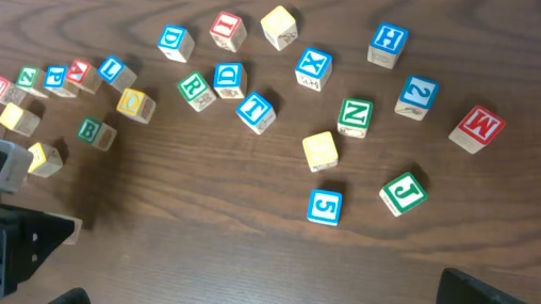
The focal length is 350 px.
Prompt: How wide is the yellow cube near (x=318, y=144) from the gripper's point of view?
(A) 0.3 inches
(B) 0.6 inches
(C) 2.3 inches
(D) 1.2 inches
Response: D

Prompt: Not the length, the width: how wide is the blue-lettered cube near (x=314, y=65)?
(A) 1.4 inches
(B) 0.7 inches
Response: A

